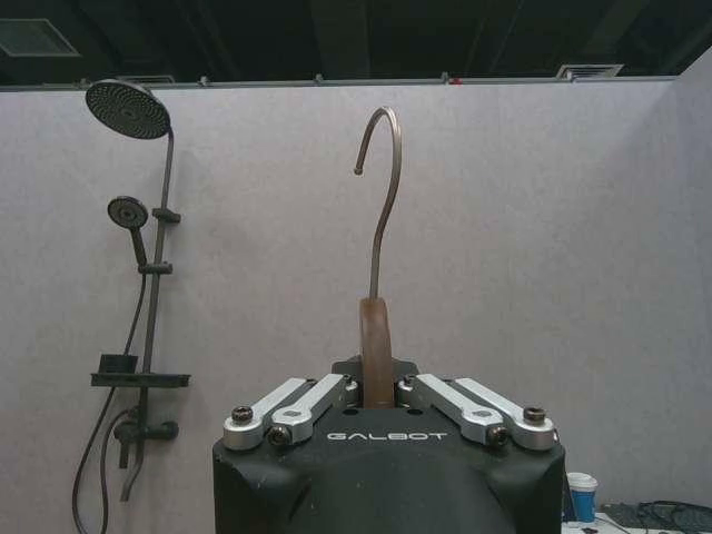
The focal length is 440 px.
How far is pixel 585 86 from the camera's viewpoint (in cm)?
144.7

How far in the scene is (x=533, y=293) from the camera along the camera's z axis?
142.8 centimetres

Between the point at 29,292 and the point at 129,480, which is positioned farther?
the point at 29,292

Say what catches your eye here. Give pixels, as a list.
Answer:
- metal hook (395, 178)

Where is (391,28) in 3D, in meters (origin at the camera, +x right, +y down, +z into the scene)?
(0.364, -2.121, 3.809)

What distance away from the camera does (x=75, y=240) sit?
154.8 centimetres

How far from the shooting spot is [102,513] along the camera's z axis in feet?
4.454

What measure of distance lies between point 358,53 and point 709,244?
2.833 m

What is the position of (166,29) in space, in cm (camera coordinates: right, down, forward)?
(-160.0, -209.0, 376.3)

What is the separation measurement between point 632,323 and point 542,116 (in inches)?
30.52

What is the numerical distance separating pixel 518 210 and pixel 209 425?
1.253 m

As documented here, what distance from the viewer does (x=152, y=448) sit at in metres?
1.391

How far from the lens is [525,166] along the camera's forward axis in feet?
4.978

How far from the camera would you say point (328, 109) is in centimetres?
159.8

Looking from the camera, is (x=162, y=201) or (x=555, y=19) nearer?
(x=162, y=201)

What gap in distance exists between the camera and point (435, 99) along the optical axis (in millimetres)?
1584

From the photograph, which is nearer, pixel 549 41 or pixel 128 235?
pixel 128 235

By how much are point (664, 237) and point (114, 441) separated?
1941 mm
